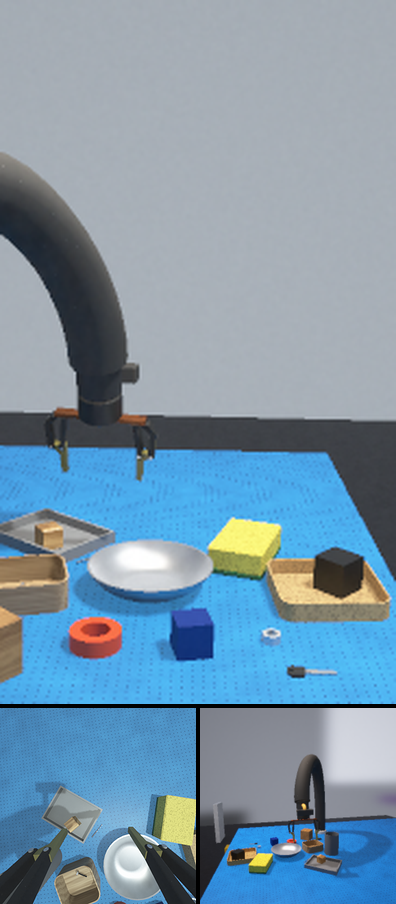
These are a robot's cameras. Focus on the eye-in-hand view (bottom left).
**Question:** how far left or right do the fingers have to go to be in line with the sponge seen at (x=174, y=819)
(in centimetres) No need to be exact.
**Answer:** right 19

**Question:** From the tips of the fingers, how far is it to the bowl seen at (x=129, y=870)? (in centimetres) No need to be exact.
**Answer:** 19

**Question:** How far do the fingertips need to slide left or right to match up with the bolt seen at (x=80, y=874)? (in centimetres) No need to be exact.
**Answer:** left 5

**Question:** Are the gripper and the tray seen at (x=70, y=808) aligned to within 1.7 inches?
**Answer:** Nope

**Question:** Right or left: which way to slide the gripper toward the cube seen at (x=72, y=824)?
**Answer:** left

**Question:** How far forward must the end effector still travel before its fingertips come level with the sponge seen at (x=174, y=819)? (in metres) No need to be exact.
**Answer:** 0.06

